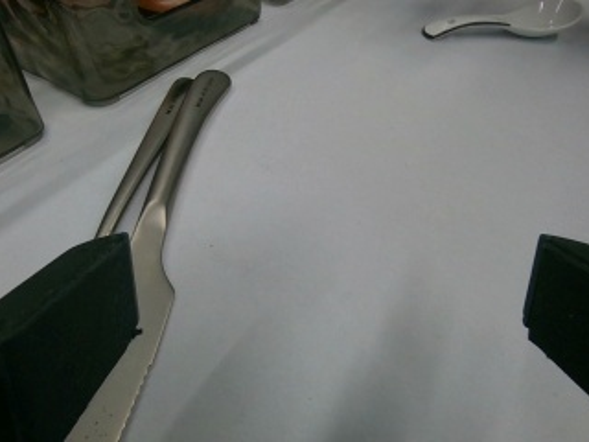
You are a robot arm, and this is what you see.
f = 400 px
> Tell me the distance between the camera and the spot at (501,407).
A. 33.1 cm
B. 12.7 cm
C. 20.5 cm
B.
> Please tell me the depth of the spot at (83,174) as seen from the camera.
A. 7.3 cm
B. 11.2 cm
C. 17.3 cm
D. 26.7 cm
C.
> Is the separation between the spot at (111,275) and the camera under 4 cm?
A. Yes
B. No
B.
> As seen in the photo, which lies farther from the camera: the spot at (194,354) or the spot at (94,168)?
A. the spot at (94,168)
B. the spot at (194,354)
A.
> Compute the depth of the spot at (543,369) in camera coordinates.
A. 22.5 cm
B. 13.8 cm
C. 60.4 cm
D. 36.9 cm
B.
> How far are the spot at (164,372) and the spot at (94,168) from each other?
A. 43.8 cm
B. 20.9 cm
C. 10.0 cm
C.
> Tell me the distance from the viewpoint to the spot at (164,372).
A. 12.3 cm
B. 6.0 cm
A.
> Q: distance between the spot at (194,354) and the spot at (543,369)?
A. 22.8 cm
B. 11.9 cm
B.
